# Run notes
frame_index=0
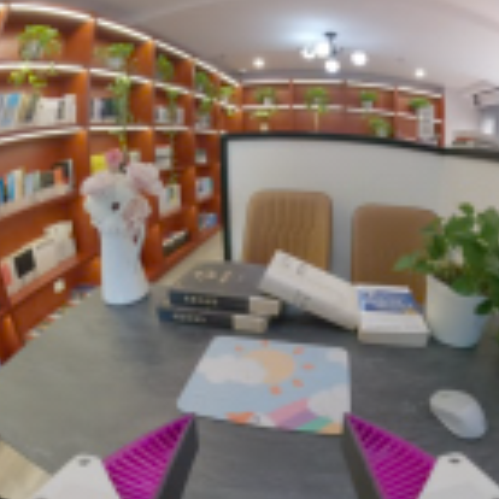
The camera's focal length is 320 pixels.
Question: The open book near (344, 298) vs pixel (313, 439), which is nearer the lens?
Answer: Pixel (313, 439)

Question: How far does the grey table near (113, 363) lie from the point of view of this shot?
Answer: 51.2 centimeters

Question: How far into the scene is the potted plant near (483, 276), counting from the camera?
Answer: 41.4 centimeters

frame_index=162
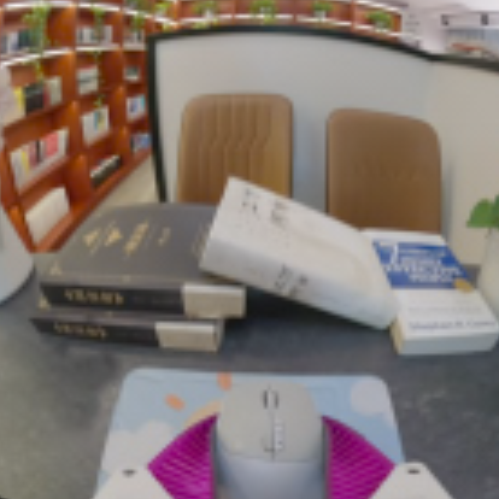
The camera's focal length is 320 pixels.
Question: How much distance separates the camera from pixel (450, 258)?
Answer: 38.8 centimeters

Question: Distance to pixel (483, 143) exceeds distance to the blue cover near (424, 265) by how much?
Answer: 36.7 centimeters

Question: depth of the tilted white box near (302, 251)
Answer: 31.2 centimeters

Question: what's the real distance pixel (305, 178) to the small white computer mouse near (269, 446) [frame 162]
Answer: 127.4 centimeters

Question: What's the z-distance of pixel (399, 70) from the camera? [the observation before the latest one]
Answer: 342.3 centimeters

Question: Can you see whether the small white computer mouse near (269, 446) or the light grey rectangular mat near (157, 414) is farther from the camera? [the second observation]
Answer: The light grey rectangular mat

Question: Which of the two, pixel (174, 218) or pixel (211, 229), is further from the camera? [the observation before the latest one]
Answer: Pixel (211, 229)

